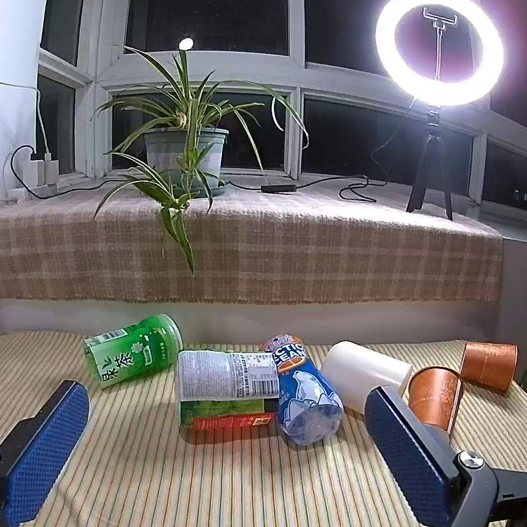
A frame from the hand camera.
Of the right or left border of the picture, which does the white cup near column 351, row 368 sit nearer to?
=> right
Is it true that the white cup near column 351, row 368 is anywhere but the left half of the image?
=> yes
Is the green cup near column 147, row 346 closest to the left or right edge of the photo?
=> left
